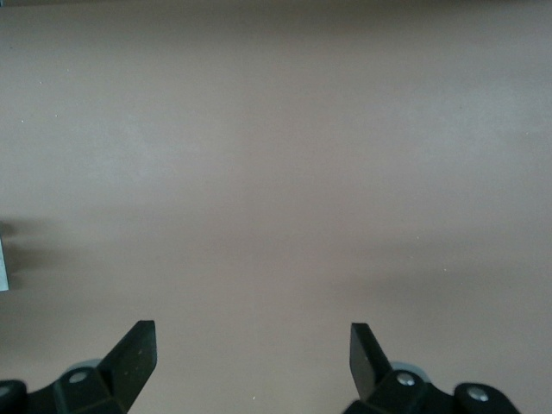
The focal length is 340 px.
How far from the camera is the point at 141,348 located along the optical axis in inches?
5.28

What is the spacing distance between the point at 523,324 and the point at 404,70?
51.2 cm

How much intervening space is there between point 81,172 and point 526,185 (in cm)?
79.2

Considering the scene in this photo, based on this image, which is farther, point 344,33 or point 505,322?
point 505,322

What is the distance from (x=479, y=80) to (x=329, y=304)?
1.557ft

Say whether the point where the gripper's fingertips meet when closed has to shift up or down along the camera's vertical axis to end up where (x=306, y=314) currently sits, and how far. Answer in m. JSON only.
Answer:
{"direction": "down", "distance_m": 0.134}

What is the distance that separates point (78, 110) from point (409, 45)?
585mm

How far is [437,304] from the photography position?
607mm

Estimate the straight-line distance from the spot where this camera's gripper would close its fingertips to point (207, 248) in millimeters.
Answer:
449

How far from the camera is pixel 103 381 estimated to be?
112 mm

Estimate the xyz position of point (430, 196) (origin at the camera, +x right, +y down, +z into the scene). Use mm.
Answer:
(272, -22, 592)

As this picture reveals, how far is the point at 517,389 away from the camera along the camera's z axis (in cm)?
61.9

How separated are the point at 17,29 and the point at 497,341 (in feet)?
3.332

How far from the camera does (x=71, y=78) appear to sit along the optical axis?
1.884 feet

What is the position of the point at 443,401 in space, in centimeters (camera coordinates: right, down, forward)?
(5.1, 5.9, 10.1)

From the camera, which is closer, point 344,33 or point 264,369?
point 344,33

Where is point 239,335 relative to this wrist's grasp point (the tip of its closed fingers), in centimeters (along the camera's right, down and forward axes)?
(-6.0, 17.3, 44.7)

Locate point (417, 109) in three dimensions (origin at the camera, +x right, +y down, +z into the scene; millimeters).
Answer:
(244, -172, 580)

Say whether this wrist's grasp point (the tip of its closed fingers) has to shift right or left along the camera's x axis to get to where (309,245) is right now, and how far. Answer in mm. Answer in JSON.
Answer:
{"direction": "right", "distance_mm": 66}

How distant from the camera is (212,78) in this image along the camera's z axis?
1.886ft

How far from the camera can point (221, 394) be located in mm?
620

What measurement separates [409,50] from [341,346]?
21.27 inches

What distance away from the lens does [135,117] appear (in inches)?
22.82

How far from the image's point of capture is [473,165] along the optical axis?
587 millimetres
